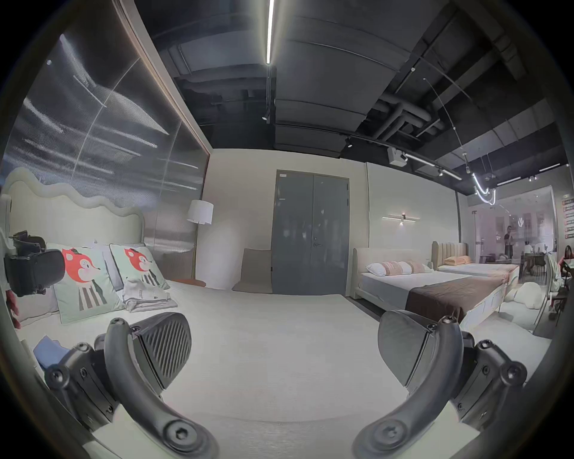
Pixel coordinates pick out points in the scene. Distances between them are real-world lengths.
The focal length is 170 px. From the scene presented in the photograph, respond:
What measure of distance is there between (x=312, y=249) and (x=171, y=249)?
2294mm

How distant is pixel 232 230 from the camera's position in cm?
290.6

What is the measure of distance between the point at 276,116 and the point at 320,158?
52.46 inches

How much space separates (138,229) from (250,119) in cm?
316.0

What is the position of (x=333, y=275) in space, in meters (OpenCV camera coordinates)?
(0.859, 0.841, 3.006)

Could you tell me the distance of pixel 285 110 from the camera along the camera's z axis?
2.02m

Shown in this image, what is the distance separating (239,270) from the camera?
284.2cm

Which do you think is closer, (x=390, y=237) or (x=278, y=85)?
(x=278, y=85)

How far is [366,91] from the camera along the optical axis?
144.6 cm

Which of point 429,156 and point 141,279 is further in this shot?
point 429,156

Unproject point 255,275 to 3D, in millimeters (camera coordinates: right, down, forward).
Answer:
(-399, 570, 2077)

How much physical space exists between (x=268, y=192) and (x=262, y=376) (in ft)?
9.49

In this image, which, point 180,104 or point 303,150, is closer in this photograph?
point 180,104

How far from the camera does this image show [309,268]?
2.98m

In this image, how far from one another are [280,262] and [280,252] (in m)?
0.17

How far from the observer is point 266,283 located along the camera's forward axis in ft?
6.66

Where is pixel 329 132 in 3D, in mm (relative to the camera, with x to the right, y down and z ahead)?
(707, -1621, 2458)

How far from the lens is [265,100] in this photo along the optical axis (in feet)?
9.07

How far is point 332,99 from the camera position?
171.7 cm

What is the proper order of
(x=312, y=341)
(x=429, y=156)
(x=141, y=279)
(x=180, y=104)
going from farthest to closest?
(x=429, y=156) → (x=180, y=104) → (x=141, y=279) → (x=312, y=341)

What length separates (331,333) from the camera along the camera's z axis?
2.317ft

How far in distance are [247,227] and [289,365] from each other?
262.7 cm

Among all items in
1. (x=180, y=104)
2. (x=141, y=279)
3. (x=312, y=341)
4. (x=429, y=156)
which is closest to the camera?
(x=312, y=341)
